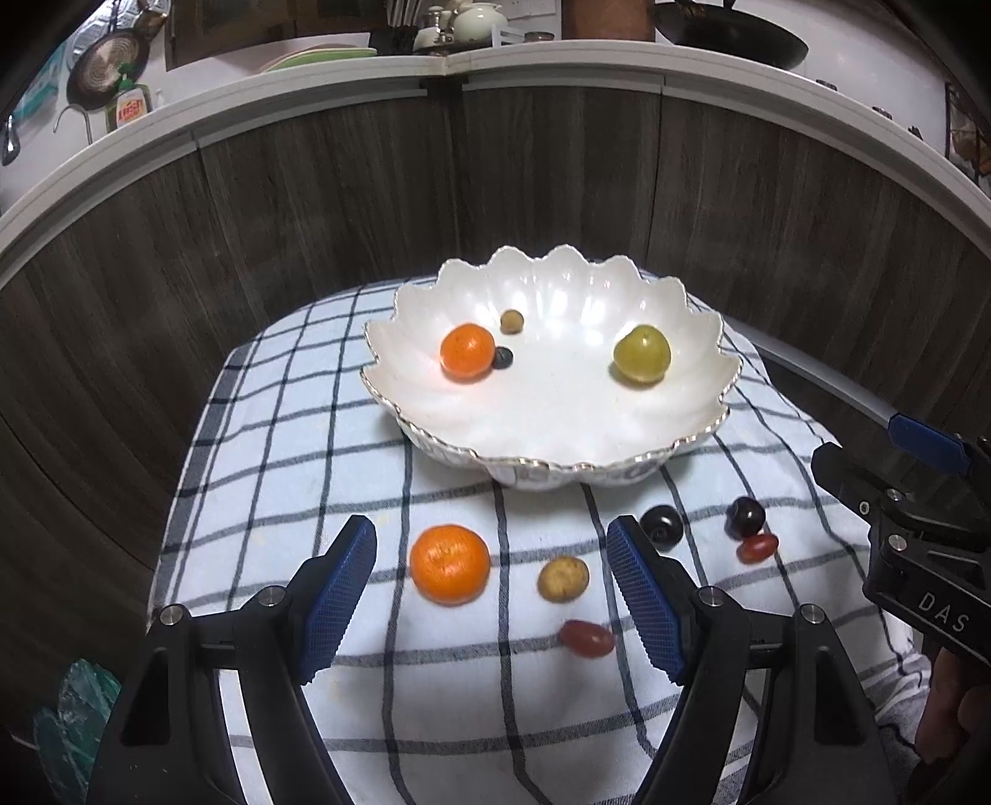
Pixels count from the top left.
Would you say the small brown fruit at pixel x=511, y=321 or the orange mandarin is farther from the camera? the small brown fruit
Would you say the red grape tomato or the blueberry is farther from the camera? the blueberry
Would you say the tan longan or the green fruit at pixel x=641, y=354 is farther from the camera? the green fruit
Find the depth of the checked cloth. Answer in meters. approx. 0.291 meters
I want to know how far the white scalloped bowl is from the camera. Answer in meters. approx. 0.276 meters
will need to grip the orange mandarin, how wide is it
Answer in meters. approx. 0.045 meters
